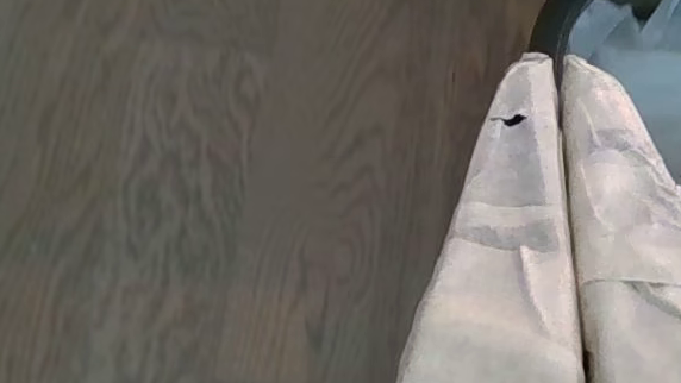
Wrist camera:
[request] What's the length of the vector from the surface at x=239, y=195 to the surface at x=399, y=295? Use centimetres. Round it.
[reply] 18
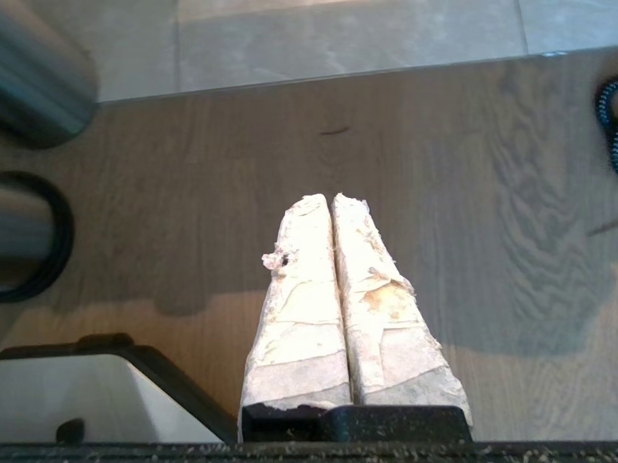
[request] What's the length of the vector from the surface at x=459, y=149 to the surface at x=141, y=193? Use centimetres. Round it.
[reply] 55
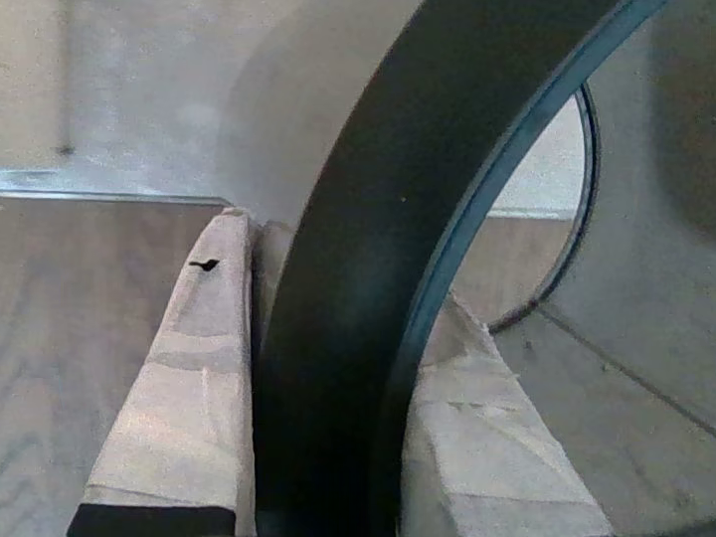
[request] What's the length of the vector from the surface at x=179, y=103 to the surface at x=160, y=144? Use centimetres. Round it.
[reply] 4
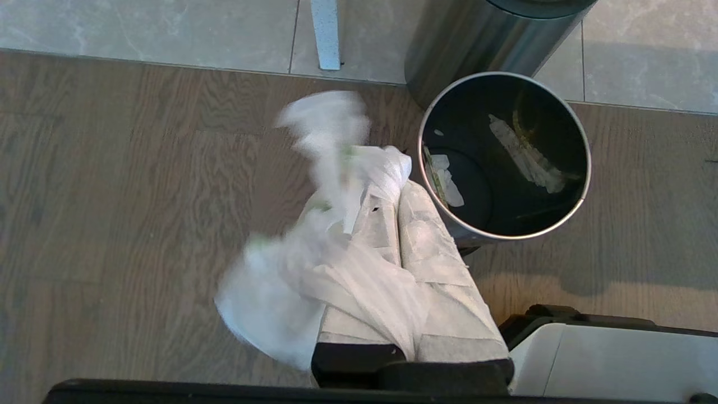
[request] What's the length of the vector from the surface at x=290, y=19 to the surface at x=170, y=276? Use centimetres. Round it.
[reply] 58
